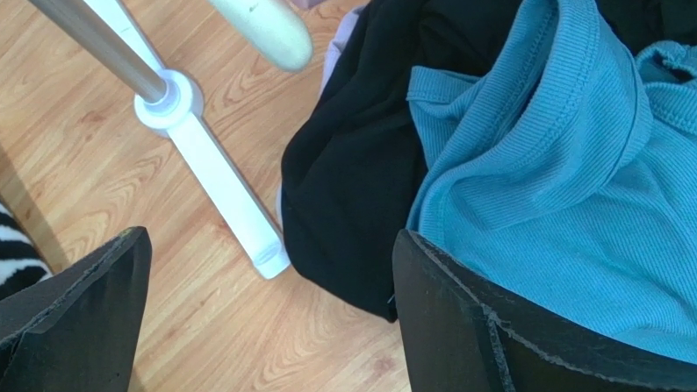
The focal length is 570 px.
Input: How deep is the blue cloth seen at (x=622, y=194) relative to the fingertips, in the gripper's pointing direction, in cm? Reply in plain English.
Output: About 8.1 centimetres along the axis.
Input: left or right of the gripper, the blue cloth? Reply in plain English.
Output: right
